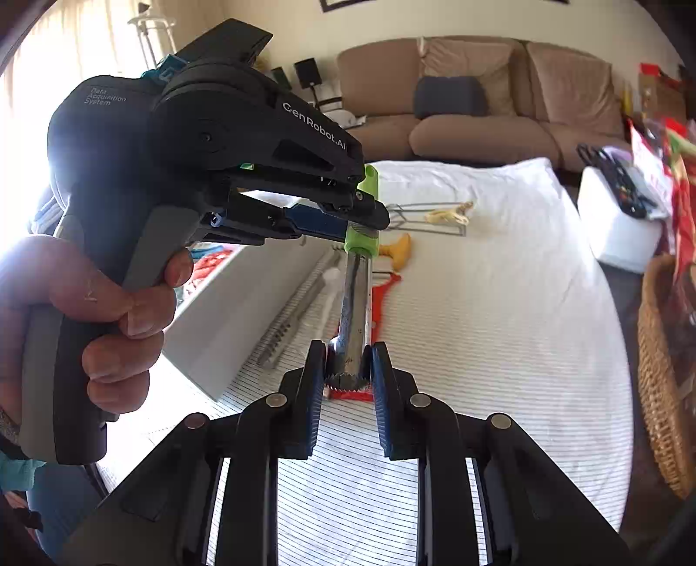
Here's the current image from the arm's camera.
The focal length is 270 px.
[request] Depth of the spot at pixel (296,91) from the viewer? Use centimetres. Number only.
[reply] 167.2
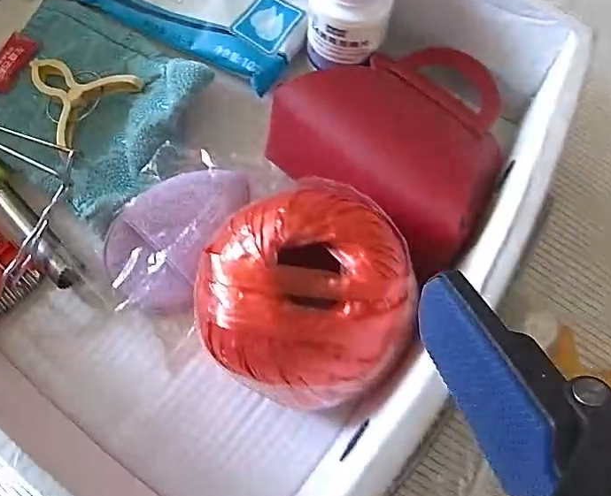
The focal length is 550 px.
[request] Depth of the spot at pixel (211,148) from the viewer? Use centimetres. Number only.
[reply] 31.7
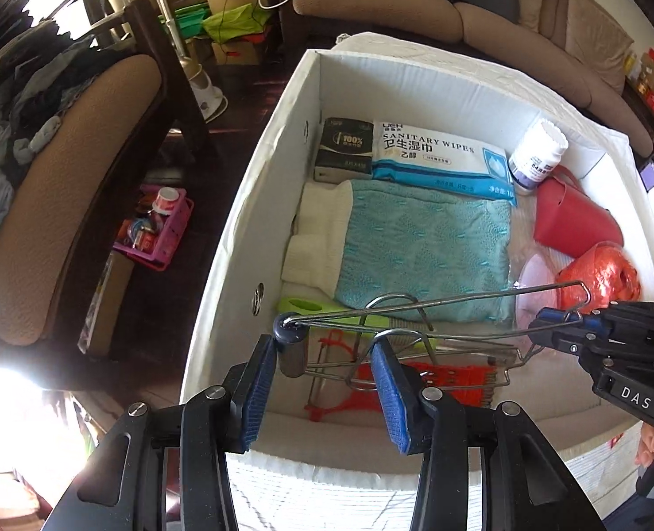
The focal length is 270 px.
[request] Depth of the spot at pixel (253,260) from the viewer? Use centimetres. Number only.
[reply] 14.6
